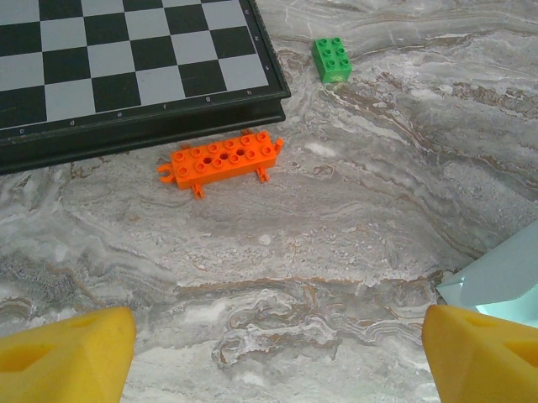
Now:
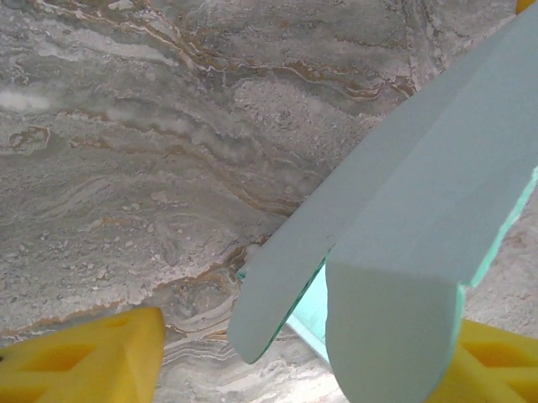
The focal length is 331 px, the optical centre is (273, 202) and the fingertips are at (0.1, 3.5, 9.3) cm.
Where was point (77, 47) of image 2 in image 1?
[354, 125]
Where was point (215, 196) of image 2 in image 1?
[425, 232]
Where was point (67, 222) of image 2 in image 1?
[336, 224]
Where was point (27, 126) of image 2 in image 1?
[323, 164]
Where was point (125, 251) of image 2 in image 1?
[367, 251]
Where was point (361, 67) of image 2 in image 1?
out of view
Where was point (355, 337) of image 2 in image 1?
out of view
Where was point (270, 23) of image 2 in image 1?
[471, 128]
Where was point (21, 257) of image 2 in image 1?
[310, 237]
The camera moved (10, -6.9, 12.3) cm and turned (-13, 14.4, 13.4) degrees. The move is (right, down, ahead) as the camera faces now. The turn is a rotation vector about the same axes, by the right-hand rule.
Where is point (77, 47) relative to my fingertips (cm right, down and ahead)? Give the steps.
Same point in image 1: (354, 125)
Lens distortion: small
With the camera's turn undone = (354, 125) rotated by (13, -14.4, -13.4) degrees = (243, 35)
Disparity in x = 243 − 77 = 166 px
Pixels from centre = 243 − 273 = -30 px
Depth = (focal length × move right − pixels from centre × move ahead) / disparity = (331 × 10 − (-30) × 12.3) / 166 = (3310 − (-369)) / 166 = 3679 / 166 = 22.2 cm
Right of the camera ≈ -13.3 cm
Down from the camera ≈ -10.5 cm
From the fingertips = (right, down, depth) − fingertips = (-13.3, -10.5, 22.2) − (0.1, 3.5, 9.3) = (-13.4, -14.0, 12.9) cm
Between the fingers? no
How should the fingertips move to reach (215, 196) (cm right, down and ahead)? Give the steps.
Same point in image 1: (425, 232)
Lens distortion: small
With the camera's turn undone = (425, 232) rotated by (13, -14.4, -13.4) degrees = (329, 133)
Disparity in x = 329 − 215 = 114 px
Pixels from centre = 329 − 273 = 56 px
Depth = (focal length × move right − pixels from centre × move ahead) / disparity = (331 × 10 − 56 × 12.3) / 114 = (3310 − 688.8) / 114 = 2621.2 / 114 = 23.0 cm
Right of the camera = (x − centre x) × depth / focal length = (215 − 273) × 23.0 / 331 = -4.0 cm
Down from the camera = (y − centre y) × depth / focal length = (196 − 202) × 23.0 / 331 = -0.4 cm
From the fingertips = (right, down, depth) − fingertips = (-4.0, -0.4, 23.0) − (0.1, 3.5, 9.3) = (-4.1, -3.9, 13.7) cm
Between the fingers? no
